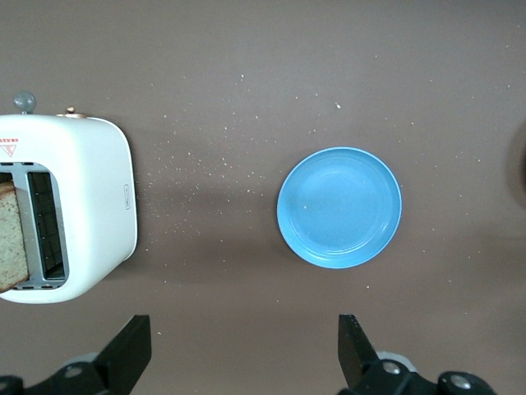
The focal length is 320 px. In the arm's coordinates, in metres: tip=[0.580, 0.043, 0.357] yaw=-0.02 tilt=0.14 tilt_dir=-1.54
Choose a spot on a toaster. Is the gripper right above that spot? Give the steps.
Toaster: at (66, 164)
Going straight down, the gripper lands at: (257, 189)
Gap right in the picture ≈ -0.204 m
Gap up in the picture ≈ 0.064 m
Picture right, in the arm's axes = (cos(yaw), sin(yaw)) = (cos(-0.02), sin(-0.02)) = (1.000, -0.020)
Picture up, in the arm's axes = (-sin(yaw), cos(yaw)) = (0.020, 1.000)
Move = gap right × picture right + gap up × picture up = -0.204 × (1.000, -0.020) + 0.064 × (0.020, 1.000) = (-0.203, 0.068) m
Target = tip + move = (0.580, 0.043) + (-0.203, 0.068) = (0.377, 0.111) m
Length of the move = √((-0.203)² + 0.068²) = 0.214 m
Lined up (within 0.02 m)? 0.214 ≥ 0.02, so no
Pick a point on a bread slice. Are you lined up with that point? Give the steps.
Bread slice: at (13, 262)
Going straight down, the gripper lands at: (257, 189)
Gap right in the picture ≈ -0.268 m
Gap up in the picture ≈ -0.041 m
Picture right, in the arm's axes = (cos(yaw), sin(yaw)) = (cos(-0.02), sin(-0.02)) = (1.000, -0.020)
Picture up, in the arm's axes = (-sin(yaw), cos(yaw)) = (0.020, 1.000)
Move = gap right × picture right + gap up × picture up = -0.268 × (1.000, -0.020) + (-0.041) × (0.020, 1.000) = (-0.269, -0.036) m
Target = tip + move = (0.580, 0.043) + (-0.269, -0.036) = (0.311, 0.007) m
Length of the move = √((-0.269)² + (-0.036)²) = 0.271 m
Lined up (within 0.02 m)? 0.271 ≥ 0.02, so no
